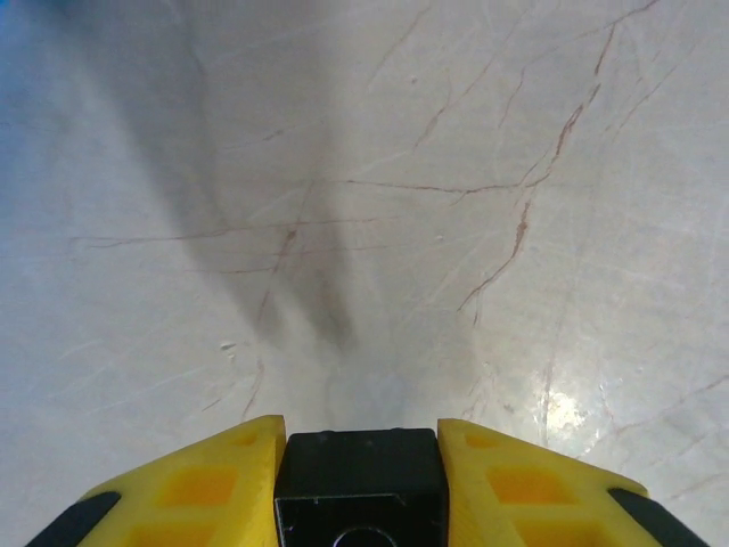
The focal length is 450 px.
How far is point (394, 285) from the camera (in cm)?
10.8
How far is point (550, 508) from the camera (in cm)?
5.9
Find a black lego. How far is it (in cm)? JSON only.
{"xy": [361, 473], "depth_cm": 7.9}
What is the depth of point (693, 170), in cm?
9.6
